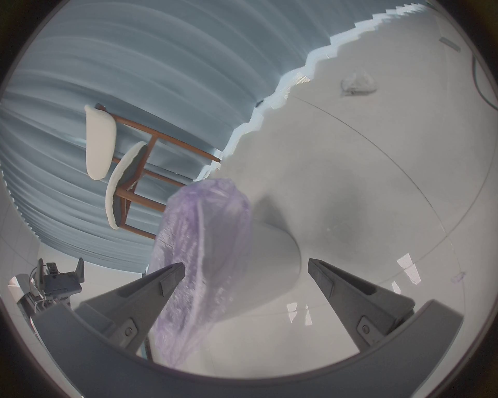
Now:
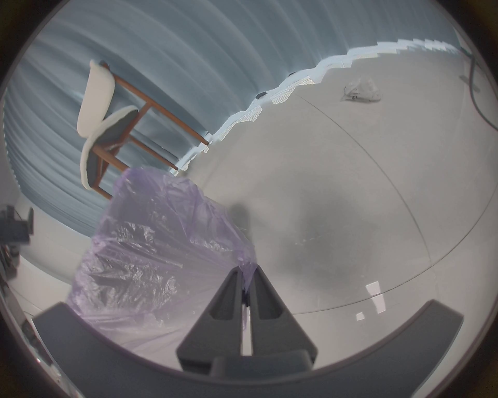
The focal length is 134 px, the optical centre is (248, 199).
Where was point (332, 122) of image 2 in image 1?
[338, 121]
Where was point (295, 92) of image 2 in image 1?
[292, 94]
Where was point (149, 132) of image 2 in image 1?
[160, 161]
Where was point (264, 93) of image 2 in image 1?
[263, 101]
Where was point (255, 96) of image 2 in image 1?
[254, 105]
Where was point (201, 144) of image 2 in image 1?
[212, 162]
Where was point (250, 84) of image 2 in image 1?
[247, 95]
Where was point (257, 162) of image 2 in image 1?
[277, 172]
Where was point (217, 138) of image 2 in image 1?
[227, 153]
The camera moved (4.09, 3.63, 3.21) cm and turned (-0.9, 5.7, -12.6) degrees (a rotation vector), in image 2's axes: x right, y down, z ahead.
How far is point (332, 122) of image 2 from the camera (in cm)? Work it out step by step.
Match in image 1: (338, 121)
Lens distortion: too large to triangulate
Depth: about 28.3 cm
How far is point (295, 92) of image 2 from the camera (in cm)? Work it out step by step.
Match in image 1: (292, 94)
Lens distortion: too large to triangulate
Depth: about 45.0 cm
